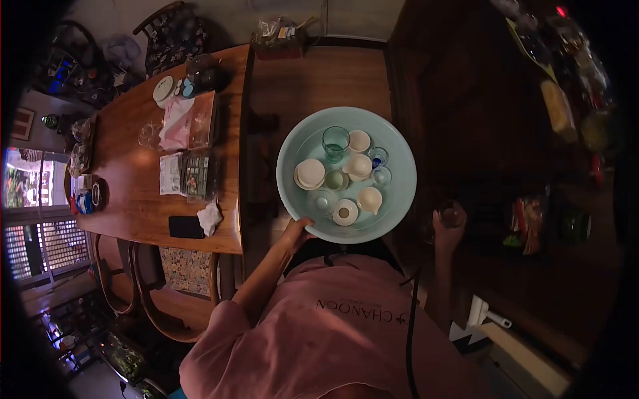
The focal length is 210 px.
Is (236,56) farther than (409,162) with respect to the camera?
Yes

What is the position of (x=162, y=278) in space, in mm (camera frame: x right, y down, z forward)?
(-895, 467, 860)

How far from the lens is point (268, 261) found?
0.448 metres

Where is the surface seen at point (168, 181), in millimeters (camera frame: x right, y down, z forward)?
(-483, -55, 533)

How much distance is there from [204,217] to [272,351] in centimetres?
53.6

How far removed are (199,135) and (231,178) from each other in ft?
0.585

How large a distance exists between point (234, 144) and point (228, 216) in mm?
238

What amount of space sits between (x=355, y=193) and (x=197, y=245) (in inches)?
22.44

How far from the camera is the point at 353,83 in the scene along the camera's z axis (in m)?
1.721

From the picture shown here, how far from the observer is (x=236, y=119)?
61.8 centimetres

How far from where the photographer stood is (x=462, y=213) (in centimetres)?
42.1

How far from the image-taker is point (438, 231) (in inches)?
16.61

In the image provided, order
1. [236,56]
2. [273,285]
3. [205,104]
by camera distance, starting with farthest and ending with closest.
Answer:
[236,56] > [205,104] > [273,285]

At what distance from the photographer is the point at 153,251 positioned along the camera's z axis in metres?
0.876

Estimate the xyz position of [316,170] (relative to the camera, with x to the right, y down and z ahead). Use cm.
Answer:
(-0.2, -8.2, 61.2)

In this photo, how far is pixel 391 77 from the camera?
1248 mm

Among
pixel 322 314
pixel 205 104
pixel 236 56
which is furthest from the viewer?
pixel 236 56

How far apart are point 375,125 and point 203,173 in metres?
0.538

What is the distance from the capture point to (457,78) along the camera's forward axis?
0.881 metres

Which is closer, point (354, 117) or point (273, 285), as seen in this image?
point (273, 285)

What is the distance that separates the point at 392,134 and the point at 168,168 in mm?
718

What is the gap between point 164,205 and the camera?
619 mm
